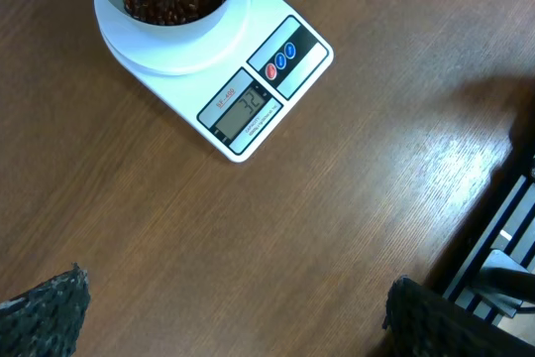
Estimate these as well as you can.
- TCP to the scale at (253, 94) along tool axis: 24 cm
- range to the black rack at (520, 238) from gripper tips: 35 cm
- TCP lateral offset to the scale at (253, 94): 1 cm to the right
